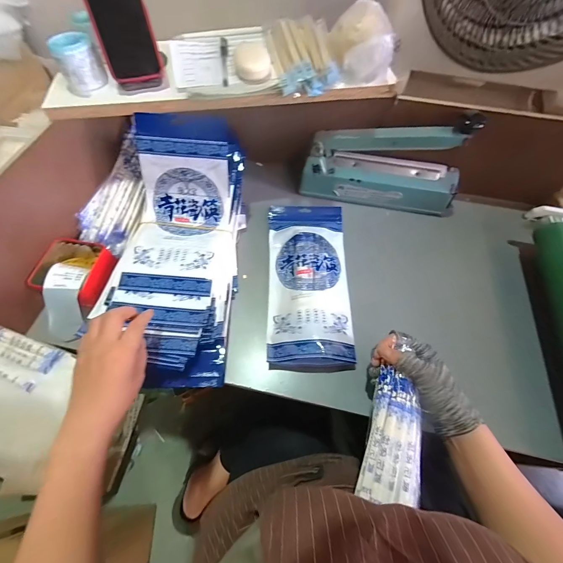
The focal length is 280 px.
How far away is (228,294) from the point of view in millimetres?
475

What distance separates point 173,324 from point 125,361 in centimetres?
10.2

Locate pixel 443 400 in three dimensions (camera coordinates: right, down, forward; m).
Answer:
(0.188, 0.138, 0.326)

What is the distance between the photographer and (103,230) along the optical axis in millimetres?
506

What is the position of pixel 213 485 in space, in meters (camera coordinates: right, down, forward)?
(-0.162, 0.483, 0.666)

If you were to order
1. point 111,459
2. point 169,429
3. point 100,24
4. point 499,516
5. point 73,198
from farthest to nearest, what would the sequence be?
point 169,429
point 111,459
point 73,198
point 100,24
point 499,516

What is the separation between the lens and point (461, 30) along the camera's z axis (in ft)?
1.45

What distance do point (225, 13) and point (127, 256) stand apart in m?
0.64

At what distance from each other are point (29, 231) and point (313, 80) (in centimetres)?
49.5

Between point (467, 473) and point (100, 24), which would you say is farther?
point (100, 24)

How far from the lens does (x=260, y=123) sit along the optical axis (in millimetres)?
623

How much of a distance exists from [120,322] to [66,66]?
0.40m

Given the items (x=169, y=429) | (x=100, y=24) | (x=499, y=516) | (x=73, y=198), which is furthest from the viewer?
(x=169, y=429)

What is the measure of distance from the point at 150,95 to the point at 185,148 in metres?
0.10

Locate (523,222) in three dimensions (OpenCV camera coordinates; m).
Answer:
(0.451, -0.109, 0.524)

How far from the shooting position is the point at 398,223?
601 millimetres

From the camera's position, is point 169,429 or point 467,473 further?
point 169,429

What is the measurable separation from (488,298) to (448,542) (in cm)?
43.5

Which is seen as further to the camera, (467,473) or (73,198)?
(73,198)

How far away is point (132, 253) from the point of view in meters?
0.47

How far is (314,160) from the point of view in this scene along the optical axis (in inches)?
21.66

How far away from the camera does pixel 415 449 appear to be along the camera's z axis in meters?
0.33

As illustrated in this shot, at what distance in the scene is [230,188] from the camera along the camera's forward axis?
1.634 ft
